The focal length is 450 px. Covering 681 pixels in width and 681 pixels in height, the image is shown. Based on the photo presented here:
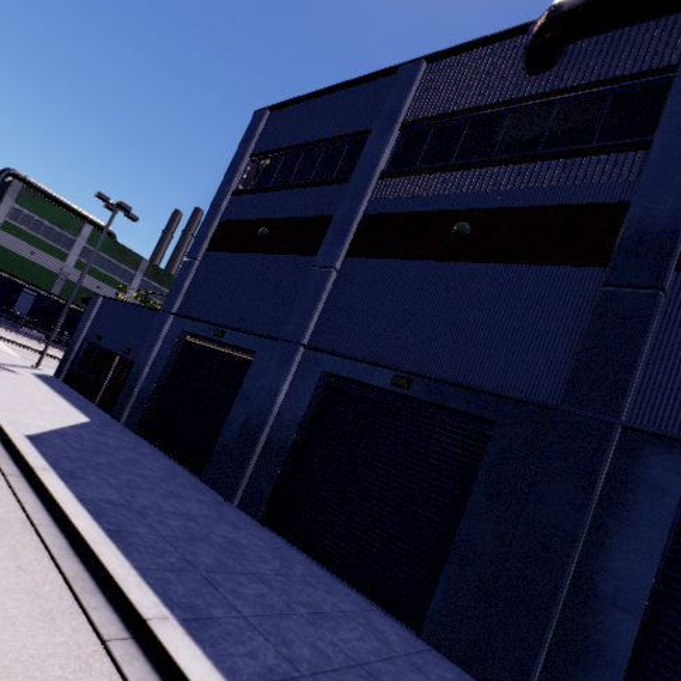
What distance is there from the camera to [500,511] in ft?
27.7

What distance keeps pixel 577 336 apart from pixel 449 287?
316 centimetres

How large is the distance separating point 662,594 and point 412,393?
5.53 metres

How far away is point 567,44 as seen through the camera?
11.5 m

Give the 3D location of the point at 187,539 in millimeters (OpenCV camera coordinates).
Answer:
(-2854, 3714, 7986)

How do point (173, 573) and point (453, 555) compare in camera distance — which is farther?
point (453, 555)

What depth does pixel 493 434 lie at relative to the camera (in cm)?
911

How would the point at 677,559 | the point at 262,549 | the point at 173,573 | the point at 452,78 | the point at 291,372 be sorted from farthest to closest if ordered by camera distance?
the point at 452,78
the point at 291,372
the point at 262,549
the point at 677,559
the point at 173,573

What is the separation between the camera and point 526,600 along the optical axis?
7.42 m

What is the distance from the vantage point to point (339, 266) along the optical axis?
13792 millimetres

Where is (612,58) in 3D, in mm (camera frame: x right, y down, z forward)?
(6208, -6433, 11259)

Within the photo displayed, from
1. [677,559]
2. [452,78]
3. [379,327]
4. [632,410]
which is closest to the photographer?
[677,559]

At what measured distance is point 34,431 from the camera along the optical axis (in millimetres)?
10809

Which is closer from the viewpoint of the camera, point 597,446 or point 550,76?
point 597,446

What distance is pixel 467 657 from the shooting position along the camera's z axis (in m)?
7.69

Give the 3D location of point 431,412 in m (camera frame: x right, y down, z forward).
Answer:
(2.08, 1.70, 10.48)

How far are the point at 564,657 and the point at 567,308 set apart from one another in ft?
20.3

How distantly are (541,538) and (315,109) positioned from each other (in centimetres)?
1693

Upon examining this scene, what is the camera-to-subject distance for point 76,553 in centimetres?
610

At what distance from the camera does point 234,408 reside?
14.0 m

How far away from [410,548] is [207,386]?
9397 millimetres

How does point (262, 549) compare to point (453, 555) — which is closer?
point (453, 555)

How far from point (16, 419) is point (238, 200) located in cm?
1199
